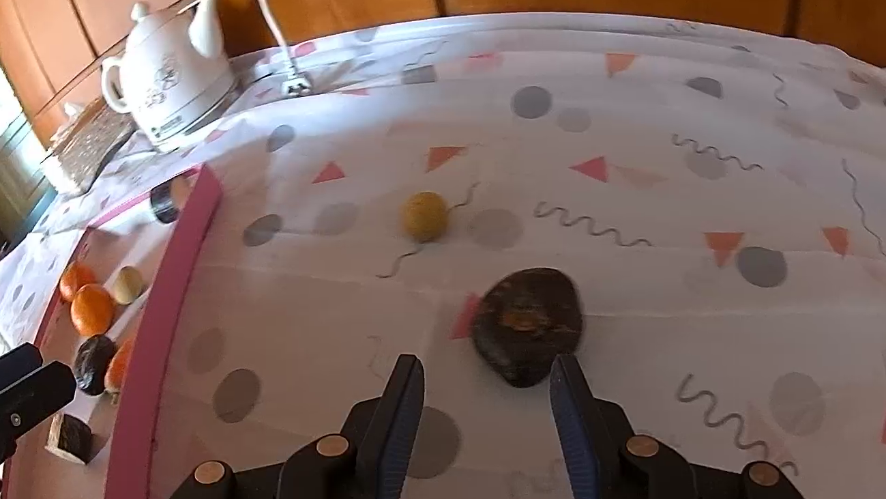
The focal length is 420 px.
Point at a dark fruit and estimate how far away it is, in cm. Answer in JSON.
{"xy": [527, 321], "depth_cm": 16.4}
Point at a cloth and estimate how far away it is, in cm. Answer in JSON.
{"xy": [788, 237], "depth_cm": 19.6}
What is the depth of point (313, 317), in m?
0.205
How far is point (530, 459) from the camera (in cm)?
14.8
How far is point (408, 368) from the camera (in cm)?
11.0
